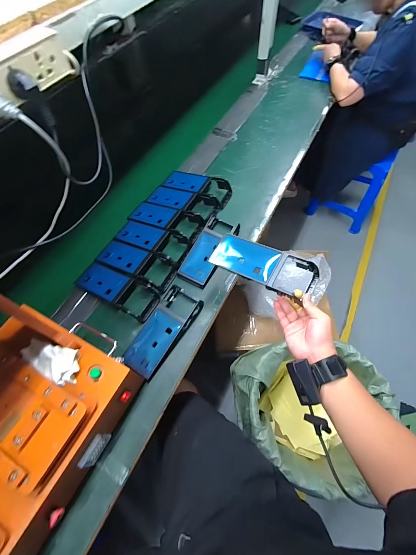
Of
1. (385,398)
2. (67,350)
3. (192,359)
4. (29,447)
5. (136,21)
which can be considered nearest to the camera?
(29,447)

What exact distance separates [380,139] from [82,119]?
1.35m

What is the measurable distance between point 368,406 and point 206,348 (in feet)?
2.40

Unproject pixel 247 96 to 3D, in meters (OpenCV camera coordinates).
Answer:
(0.166, -0.750, 1.109)

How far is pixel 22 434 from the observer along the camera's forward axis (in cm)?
38.0

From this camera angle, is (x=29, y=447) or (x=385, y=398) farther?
(x=385, y=398)

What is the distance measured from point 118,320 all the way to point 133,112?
166.7 centimetres

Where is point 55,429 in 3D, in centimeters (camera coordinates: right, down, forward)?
(-21.9, 21.9, 38.4)

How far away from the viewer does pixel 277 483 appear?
0.48m

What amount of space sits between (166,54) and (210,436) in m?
2.24

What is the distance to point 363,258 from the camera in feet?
5.15

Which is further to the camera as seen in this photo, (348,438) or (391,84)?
(391,84)

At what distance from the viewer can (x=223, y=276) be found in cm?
66.4

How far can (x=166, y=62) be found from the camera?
1.83 meters

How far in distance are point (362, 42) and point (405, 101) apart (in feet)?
1.25

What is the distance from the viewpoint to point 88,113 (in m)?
0.47

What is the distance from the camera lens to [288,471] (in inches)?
27.36

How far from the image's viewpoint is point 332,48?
112.7 centimetres

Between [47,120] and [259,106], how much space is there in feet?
3.06

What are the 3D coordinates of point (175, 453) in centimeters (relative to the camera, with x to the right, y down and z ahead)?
(-7.2, 38.7, 58.8)

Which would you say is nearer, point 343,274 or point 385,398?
point 385,398

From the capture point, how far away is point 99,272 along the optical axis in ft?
2.23

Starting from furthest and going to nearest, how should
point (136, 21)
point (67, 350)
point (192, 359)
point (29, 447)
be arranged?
point (136, 21)
point (192, 359)
point (67, 350)
point (29, 447)
